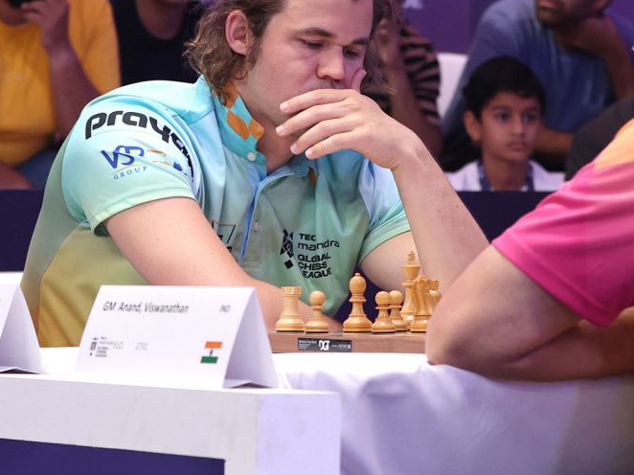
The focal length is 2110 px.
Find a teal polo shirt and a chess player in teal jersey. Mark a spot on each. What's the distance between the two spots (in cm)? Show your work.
Teal polo shirt: pixel (206, 173), depth ≈ 297.7 cm
Chess player in teal jersey: pixel (250, 149), depth ≈ 303.8 cm
Difference across the image ≈ 6.7 cm
Depth difference = 303.8 − 297.7 = 6.1 cm
Straight-line distance = √(difference across the image² + depth difference²) = √(6.7² + 6.1²) = 9.1 cm
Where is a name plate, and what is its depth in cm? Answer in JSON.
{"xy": [175, 337], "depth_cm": 205.1}
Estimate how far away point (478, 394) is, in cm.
228.5
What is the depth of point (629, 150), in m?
2.257
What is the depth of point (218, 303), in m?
2.039
